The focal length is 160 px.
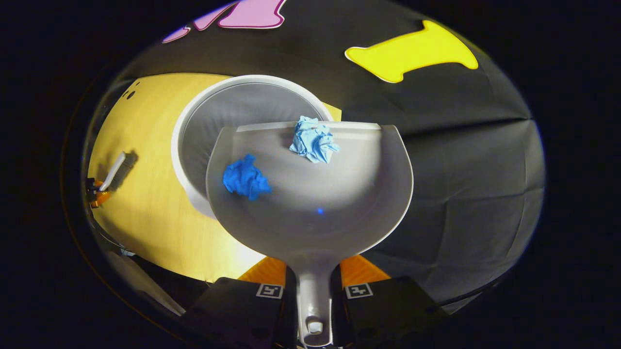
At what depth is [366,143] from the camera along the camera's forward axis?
17.8 centimetres

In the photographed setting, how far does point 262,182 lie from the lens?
0.164 m

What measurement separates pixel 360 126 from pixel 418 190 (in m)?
0.425

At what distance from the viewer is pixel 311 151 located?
17.1cm

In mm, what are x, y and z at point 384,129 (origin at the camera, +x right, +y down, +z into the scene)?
(95, -73, 178)

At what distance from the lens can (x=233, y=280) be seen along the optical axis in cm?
6.6

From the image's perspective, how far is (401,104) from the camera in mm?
339

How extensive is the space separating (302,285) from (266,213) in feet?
0.317

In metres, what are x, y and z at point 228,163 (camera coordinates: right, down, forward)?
(-0.098, -0.020, 0.165)

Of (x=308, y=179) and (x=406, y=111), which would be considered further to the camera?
(x=406, y=111)

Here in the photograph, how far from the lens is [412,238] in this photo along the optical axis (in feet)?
1.565

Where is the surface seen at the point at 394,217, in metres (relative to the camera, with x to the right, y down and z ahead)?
(0.080, 0.043, 0.129)

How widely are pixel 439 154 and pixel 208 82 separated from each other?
71.9cm

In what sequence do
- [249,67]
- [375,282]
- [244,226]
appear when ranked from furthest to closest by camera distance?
[249,67], [244,226], [375,282]

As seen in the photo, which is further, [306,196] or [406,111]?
[406,111]

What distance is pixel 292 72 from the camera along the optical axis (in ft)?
0.995

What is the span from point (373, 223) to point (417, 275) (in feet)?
2.241

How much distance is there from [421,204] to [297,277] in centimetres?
53.6

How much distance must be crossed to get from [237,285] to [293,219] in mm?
104

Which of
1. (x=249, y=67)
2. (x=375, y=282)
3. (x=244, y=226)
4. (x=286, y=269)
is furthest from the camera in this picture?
(x=249, y=67)

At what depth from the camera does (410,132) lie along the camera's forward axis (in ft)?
1.430

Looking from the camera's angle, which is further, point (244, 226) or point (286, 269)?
point (244, 226)

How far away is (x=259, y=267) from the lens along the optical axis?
0.094 meters
